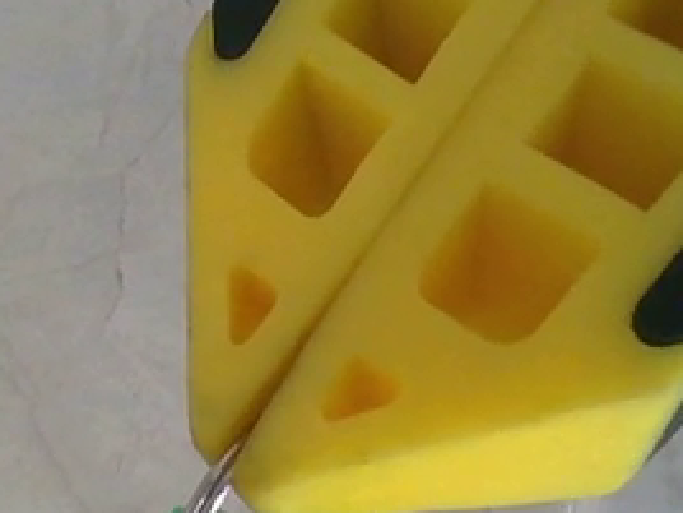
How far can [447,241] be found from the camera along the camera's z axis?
0.082 metres

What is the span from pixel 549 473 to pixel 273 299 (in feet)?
0.088

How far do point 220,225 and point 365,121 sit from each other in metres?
0.015

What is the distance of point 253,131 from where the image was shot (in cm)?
8.8

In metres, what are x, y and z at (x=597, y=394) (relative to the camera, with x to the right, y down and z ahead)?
(0.018, 0.010, 0.075)

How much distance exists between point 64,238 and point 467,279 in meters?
0.297

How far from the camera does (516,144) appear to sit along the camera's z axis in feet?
0.263

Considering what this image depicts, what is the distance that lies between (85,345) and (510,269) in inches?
10.87

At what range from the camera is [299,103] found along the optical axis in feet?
0.295

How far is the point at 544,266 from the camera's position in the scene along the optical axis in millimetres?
82

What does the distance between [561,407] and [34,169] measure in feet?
1.085

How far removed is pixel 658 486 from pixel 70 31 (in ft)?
0.930

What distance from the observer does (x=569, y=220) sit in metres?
0.078

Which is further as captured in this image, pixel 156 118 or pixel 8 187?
pixel 156 118

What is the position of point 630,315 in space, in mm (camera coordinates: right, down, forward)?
(20, 4, 75)

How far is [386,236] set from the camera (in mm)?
83

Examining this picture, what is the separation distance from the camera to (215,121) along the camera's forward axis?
0.089 m

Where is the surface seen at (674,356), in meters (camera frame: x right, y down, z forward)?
(0.023, 0.007, 0.074)

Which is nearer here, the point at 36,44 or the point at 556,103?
the point at 556,103

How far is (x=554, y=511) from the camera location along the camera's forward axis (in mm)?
340

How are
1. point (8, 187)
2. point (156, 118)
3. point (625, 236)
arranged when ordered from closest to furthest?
point (625, 236) < point (8, 187) < point (156, 118)

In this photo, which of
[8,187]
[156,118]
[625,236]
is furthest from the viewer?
[156,118]

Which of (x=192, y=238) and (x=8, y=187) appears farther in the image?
(x=8, y=187)
